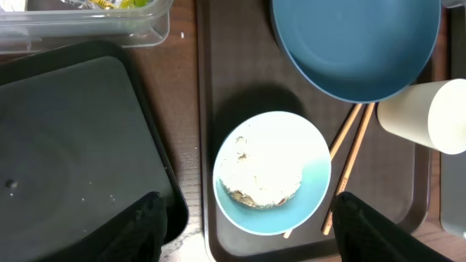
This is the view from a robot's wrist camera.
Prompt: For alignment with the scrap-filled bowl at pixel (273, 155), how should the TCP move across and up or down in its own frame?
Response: Right 0.028 meters and down 0.104 meters

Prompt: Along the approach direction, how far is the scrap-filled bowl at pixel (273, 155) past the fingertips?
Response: 0.175 meters

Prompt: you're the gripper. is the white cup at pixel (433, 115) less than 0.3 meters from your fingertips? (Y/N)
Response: Y

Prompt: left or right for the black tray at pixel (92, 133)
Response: Left

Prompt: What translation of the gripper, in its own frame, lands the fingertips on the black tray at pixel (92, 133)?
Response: Left 0.144 meters, down 0.062 meters and forward 0.150 meters

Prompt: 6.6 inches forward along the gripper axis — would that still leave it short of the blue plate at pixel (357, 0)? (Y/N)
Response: Y

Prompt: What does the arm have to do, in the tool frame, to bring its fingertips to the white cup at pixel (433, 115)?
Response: Right 0.179 meters, down 0.051 meters and forward 0.166 meters

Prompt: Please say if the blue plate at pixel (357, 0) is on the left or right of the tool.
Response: Right

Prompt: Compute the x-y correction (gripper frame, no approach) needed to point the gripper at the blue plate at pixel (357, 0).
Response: Right 0.130 meters and up 0.043 meters

